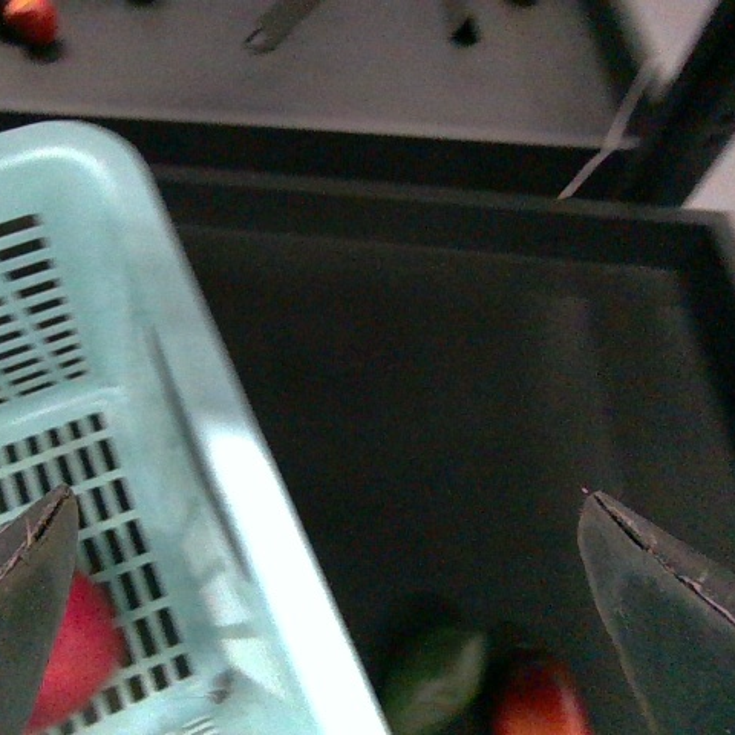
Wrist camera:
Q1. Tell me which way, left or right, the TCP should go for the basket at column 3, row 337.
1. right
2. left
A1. 2

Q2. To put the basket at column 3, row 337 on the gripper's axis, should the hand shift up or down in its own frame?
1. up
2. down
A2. 2

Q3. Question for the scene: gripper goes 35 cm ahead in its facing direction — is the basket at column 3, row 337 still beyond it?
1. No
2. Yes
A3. 1

